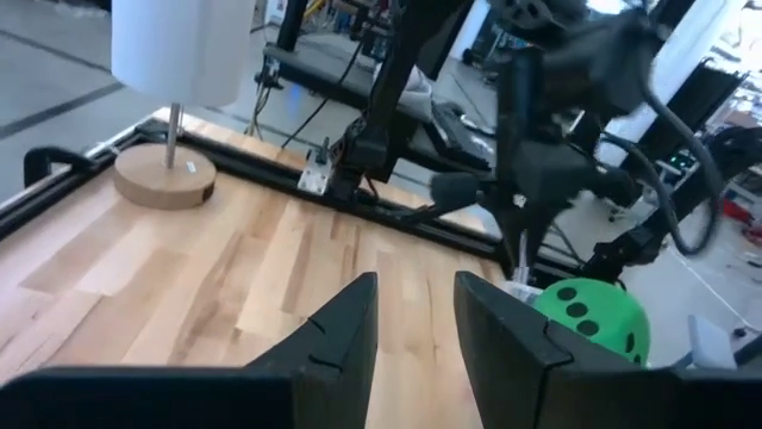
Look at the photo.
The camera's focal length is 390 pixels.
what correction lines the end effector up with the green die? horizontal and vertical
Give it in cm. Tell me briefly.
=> About 16.2cm to the right and 12.7cm down.
